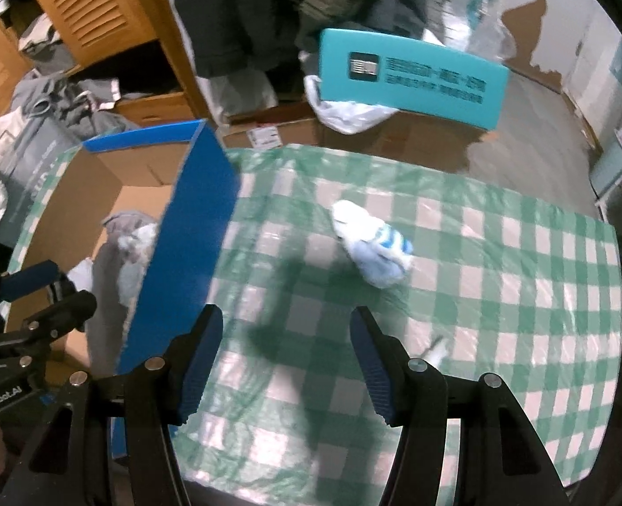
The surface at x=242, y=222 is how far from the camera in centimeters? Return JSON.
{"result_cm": 29.5}
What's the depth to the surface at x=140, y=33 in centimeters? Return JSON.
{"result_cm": 42.2}
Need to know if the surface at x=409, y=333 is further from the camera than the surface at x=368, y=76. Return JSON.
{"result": false}
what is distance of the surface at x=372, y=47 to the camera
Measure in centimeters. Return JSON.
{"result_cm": 33.9}
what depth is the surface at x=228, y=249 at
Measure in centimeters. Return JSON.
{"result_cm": 28.6}
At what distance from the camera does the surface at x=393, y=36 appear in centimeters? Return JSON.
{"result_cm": 31.7}
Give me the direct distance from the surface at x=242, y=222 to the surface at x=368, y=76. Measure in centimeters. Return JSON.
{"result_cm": 32.6}
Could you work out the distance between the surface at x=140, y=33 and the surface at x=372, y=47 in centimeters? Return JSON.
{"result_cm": 58.8}
